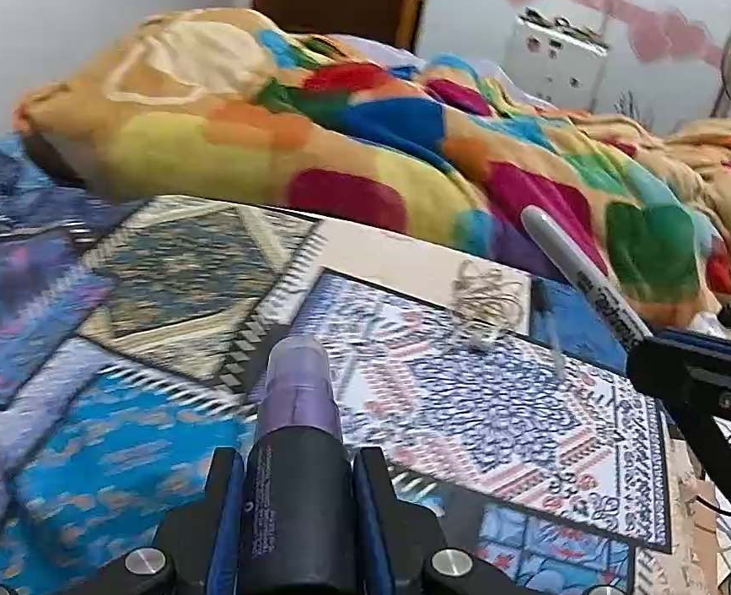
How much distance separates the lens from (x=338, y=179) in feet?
1.870

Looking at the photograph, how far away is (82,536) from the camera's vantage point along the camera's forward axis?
246 millimetres

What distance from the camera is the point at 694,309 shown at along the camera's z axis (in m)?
0.573

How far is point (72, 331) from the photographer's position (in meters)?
0.354

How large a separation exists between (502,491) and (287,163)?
0.412 metres

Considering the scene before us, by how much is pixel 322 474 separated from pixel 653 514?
336 millimetres

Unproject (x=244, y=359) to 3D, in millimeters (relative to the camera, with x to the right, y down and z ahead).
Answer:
(-86, 45, 364)

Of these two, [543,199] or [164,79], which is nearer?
[543,199]

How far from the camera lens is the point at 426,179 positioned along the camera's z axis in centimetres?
59.3

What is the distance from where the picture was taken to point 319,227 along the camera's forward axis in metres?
0.519

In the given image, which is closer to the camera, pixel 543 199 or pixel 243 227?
pixel 243 227

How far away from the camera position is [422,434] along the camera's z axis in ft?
1.128

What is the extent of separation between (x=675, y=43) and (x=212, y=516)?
8.317 ft

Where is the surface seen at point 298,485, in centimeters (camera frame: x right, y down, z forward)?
(-1.3, 3.7, 9.6)

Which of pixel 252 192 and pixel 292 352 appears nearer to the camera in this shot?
pixel 292 352

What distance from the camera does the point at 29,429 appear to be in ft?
0.906

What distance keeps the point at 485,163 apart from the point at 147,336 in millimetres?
433

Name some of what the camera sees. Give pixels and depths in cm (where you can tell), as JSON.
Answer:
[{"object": "marker", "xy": [578, 272]}, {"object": "small crumpled silvery scrap", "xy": [486, 305], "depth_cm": 46.7}, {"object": "colourful blanket", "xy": [384, 145], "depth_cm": 62.1}, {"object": "purple cap", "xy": [299, 395], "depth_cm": 12.7}, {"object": "patterned bedspread", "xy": [131, 466], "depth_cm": 27.9}]
